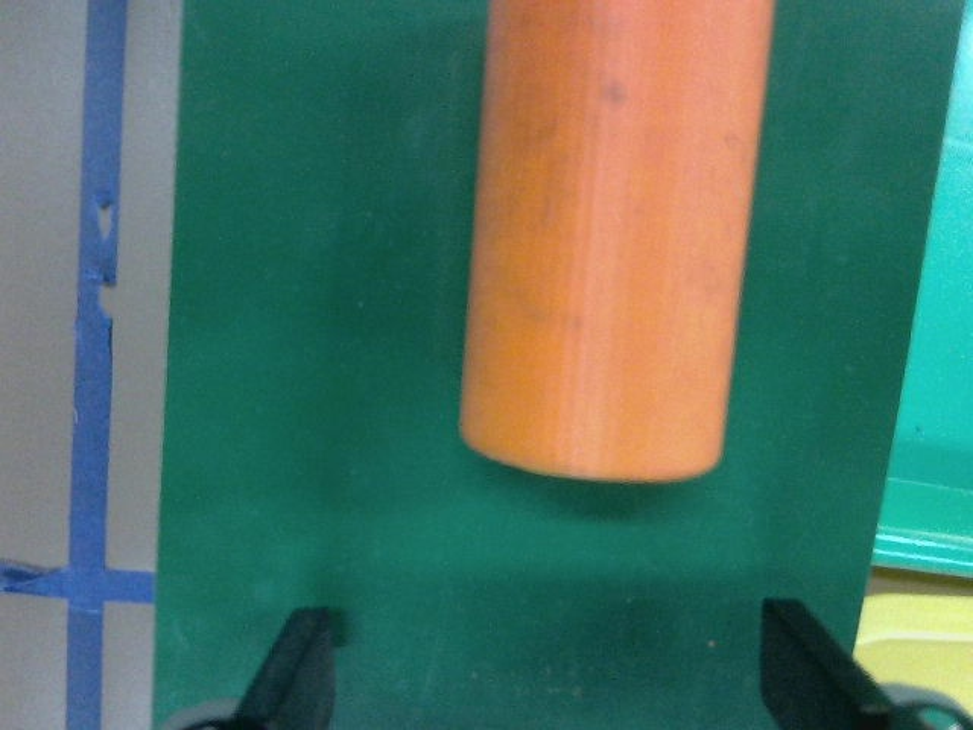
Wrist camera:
(1) To center the orange cylinder at (624, 105) on the gripper's axis, what sideways and vertical motion is required? (Unit: meters)
Solution: 0.009 m to the right and 0.103 m up in the gripper frame.
